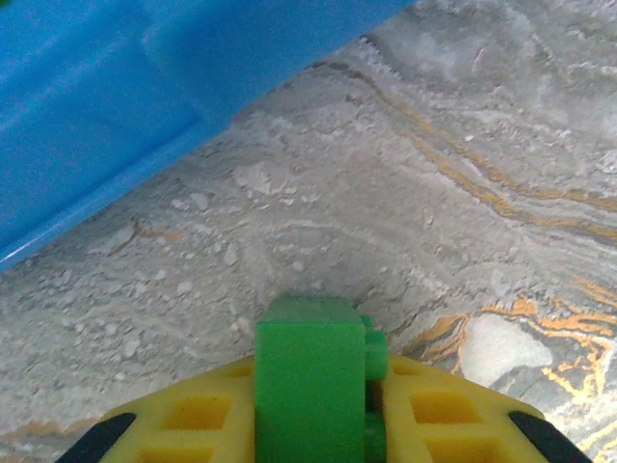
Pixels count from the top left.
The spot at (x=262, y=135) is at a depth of 10.0 centimetres.
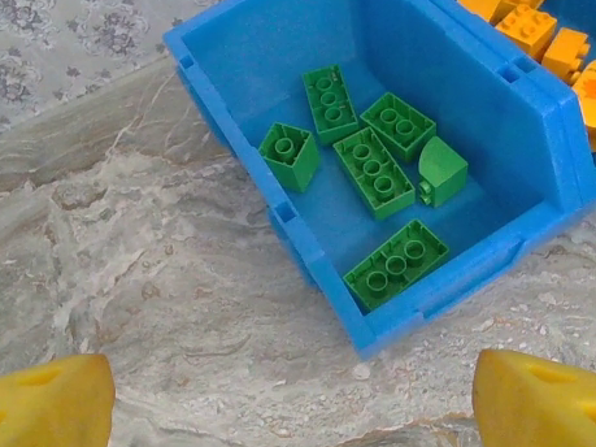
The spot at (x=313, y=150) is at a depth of 37.7 centimetres.
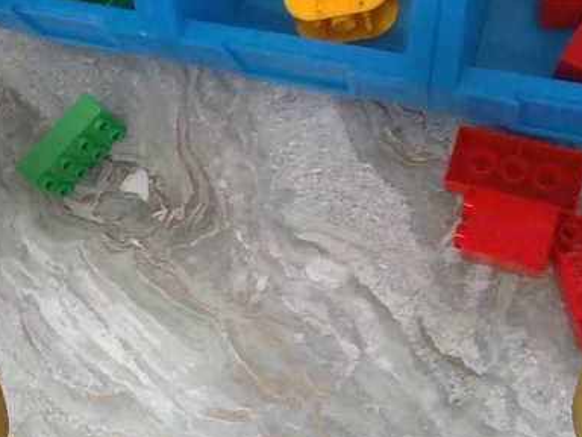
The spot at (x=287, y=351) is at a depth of 32.6 centimetres.
